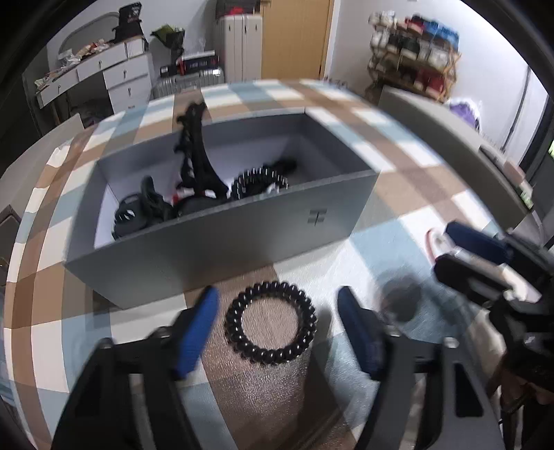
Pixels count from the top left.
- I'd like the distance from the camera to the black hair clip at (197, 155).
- roughly 112 millimetres
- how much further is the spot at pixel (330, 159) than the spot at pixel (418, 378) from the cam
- roughly 56 millimetres
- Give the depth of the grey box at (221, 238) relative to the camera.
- roughly 101 millimetres
